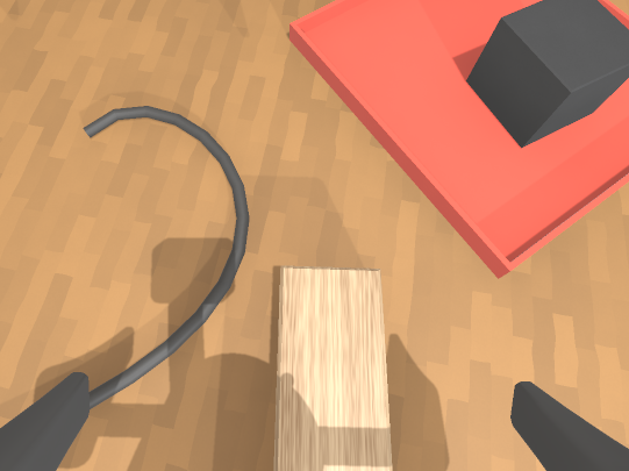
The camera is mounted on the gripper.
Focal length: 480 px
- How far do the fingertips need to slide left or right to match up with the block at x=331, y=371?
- 0.015 m right to line up with the block at x=331, y=371.
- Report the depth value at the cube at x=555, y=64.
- I'd say 0.215 m.
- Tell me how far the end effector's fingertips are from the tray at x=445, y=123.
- approx 0.183 m
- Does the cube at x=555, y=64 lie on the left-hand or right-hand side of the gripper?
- Pretty sure it's right.
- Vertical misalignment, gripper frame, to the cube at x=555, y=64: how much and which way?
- Approximately 0.092 m up.
